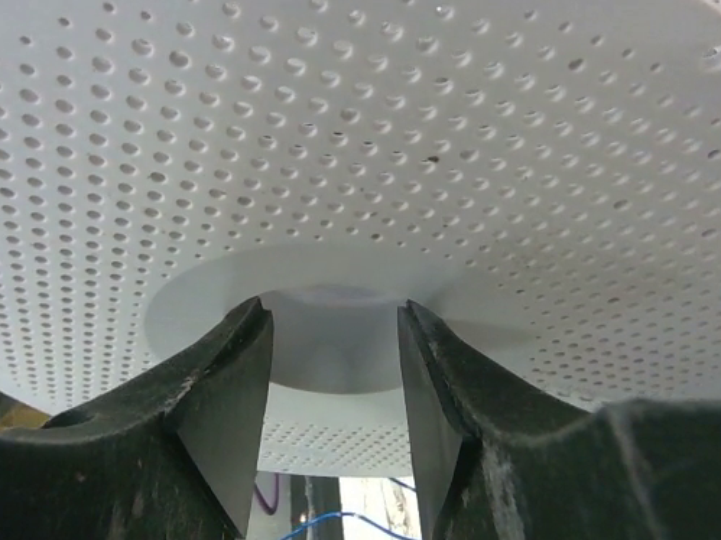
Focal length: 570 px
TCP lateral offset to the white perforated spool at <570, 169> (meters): right: 0.044
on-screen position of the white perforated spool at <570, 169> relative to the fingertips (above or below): above
